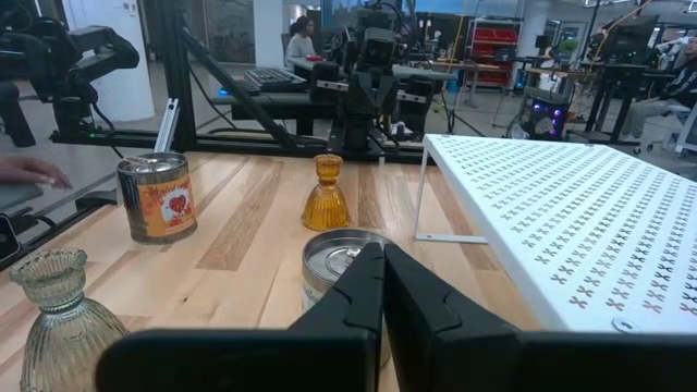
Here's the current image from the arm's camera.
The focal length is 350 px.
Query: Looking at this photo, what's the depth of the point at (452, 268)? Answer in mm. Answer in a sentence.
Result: I'd estimate 410 mm.
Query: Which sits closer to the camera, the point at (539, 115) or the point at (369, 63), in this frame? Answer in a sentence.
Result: That's the point at (369, 63).
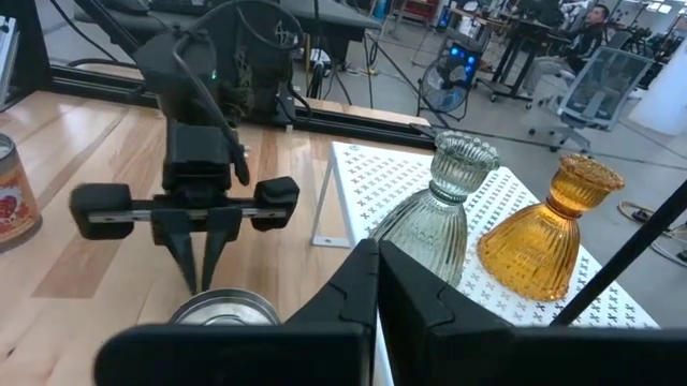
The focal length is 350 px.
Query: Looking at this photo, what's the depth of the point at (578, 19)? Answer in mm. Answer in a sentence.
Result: I'd estimate 3865 mm.
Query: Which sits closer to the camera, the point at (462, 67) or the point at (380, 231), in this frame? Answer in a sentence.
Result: That's the point at (380, 231).
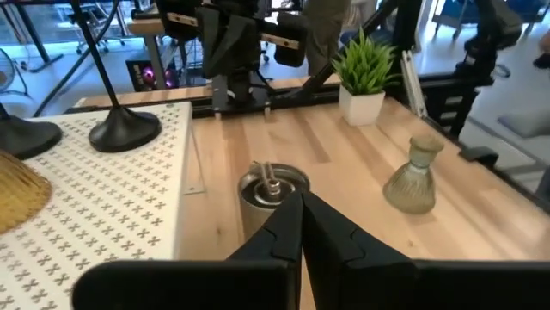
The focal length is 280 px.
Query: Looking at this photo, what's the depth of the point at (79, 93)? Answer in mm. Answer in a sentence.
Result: I'd estimate 2814 mm.
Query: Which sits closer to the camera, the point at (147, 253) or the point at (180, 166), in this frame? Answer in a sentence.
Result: That's the point at (147, 253).
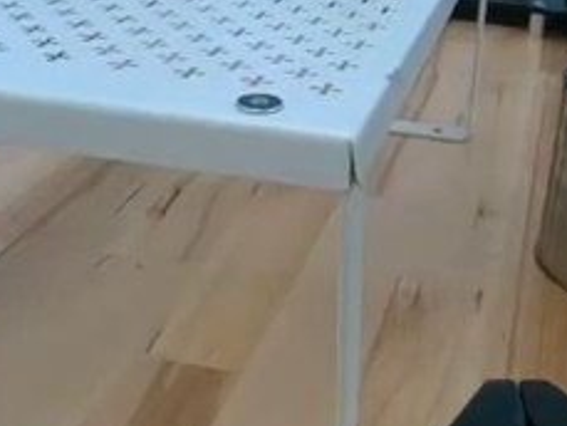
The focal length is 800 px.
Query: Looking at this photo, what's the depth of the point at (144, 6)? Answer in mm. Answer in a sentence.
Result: I'd estimate 262 mm.
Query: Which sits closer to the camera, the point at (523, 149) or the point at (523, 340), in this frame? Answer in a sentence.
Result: That's the point at (523, 340).
